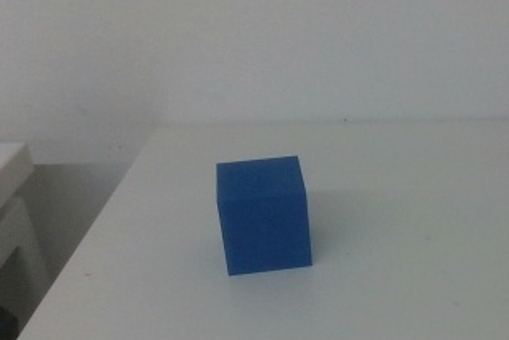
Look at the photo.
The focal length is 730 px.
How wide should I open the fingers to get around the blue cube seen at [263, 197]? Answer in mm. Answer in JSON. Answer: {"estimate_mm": 52}
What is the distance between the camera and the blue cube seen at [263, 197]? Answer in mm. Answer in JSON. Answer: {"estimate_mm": 420}
